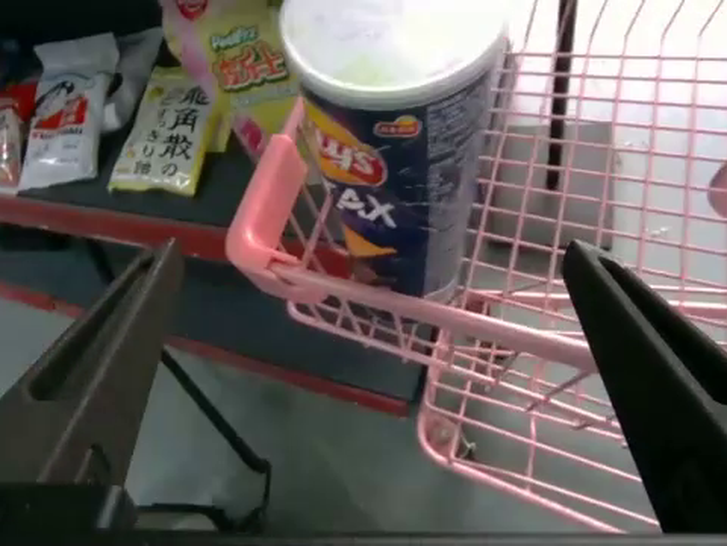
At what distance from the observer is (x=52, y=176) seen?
2.064 ft

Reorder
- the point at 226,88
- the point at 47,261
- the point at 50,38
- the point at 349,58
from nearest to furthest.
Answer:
the point at 349,58
the point at 226,88
the point at 50,38
the point at 47,261

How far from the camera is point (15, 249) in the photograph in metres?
1.189

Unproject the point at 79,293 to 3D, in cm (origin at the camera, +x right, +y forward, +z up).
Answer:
(-63.7, 107.4, -4.6)

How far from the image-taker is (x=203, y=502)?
93.8cm

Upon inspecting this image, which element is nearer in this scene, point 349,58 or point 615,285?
point 615,285

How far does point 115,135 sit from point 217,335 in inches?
16.77

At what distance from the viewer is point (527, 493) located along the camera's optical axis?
689 mm

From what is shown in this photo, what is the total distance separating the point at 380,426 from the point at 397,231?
72.6 centimetres

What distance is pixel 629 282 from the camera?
10.8 cm

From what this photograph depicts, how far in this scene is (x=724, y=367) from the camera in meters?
0.086

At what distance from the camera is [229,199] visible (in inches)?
21.40

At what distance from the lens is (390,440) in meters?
0.873

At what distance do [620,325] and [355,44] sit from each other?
0.337ft

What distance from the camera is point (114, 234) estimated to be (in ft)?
2.008

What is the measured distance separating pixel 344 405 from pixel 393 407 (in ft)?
0.437

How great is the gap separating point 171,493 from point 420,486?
0.495 metres

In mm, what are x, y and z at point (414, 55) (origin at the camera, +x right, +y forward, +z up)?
(14, 141, 61)

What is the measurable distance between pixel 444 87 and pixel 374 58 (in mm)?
22

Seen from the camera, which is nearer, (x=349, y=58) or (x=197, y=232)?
(x=349, y=58)

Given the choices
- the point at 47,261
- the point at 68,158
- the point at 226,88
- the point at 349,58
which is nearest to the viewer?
the point at 349,58

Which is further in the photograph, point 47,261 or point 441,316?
point 47,261

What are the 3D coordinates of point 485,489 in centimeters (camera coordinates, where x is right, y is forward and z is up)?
(19.4, 81.7, -34.8)
